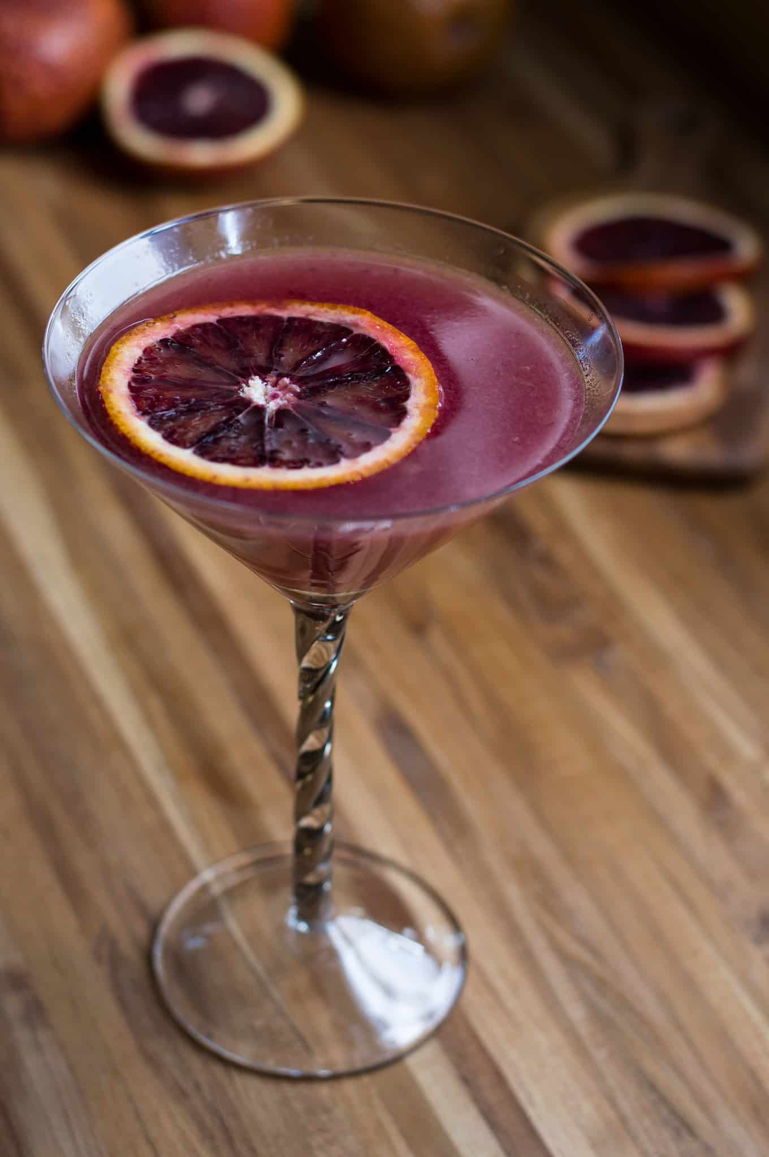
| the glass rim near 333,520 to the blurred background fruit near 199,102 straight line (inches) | 14.9 |
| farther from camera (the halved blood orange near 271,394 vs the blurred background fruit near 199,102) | blurred background fruit |
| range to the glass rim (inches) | 14.1 |
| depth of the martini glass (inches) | 18.9 |
